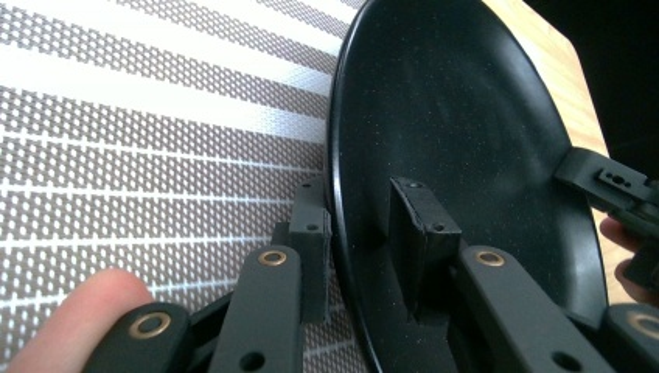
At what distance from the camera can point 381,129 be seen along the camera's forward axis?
132 mm

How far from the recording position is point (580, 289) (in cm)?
19.1

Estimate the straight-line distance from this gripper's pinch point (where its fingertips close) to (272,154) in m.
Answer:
0.037

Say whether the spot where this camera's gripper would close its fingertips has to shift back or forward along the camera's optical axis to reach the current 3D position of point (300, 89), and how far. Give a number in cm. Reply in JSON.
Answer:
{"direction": "forward", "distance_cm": 2.5}

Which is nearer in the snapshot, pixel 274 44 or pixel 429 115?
pixel 274 44

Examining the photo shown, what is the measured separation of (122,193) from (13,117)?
0.095ft

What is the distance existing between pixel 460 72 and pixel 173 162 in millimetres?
158

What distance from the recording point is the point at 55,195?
0.082 metres

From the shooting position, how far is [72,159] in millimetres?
85

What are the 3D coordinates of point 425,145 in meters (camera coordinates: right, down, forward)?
(0.046, -0.020, 0.163)

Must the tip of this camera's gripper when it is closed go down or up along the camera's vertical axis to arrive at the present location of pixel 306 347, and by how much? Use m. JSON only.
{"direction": "down", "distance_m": 0.046}

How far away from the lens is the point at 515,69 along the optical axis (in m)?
0.201

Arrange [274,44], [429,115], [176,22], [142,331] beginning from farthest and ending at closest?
[429,115] → [274,44] → [176,22] → [142,331]

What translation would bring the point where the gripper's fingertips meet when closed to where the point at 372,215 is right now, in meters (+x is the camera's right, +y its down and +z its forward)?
(0.004, 0.002, -0.005)

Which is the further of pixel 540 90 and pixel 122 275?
pixel 540 90

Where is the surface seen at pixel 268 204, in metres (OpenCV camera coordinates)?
(-0.021, 0.006, 0.117)

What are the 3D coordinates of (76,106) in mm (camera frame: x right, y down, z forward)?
(-67, -21, 89)

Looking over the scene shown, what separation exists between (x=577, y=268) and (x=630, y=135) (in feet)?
2.345

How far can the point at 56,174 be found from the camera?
0.272 feet

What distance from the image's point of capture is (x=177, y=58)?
10.9 cm

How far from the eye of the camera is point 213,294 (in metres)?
0.099

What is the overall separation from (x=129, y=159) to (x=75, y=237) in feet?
0.079

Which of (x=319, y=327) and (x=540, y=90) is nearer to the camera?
(x=319, y=327)

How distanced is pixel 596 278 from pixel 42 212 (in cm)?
25.4

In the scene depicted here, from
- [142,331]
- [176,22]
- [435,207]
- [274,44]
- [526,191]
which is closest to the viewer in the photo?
[142,331]

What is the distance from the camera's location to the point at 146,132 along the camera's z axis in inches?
3.85

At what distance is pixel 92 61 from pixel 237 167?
4.9 centimetres
